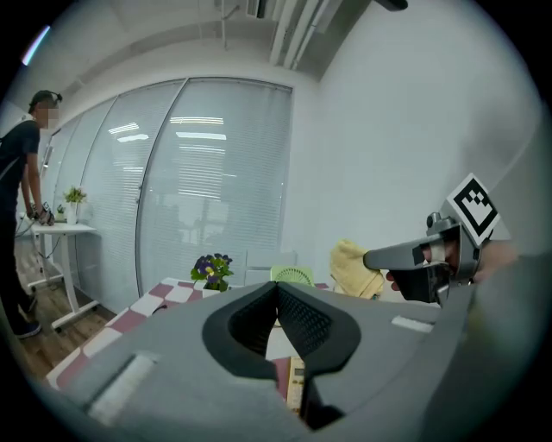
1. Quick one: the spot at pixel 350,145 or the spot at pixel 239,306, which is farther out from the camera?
spot at pixel 350,145
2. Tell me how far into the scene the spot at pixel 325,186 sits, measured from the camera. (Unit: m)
0.880
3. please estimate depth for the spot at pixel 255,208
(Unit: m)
0.871
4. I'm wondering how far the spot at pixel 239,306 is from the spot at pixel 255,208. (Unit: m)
0.821
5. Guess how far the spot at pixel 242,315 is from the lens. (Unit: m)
0.064
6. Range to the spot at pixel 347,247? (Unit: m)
0.170
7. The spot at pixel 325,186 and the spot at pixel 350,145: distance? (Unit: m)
0.320
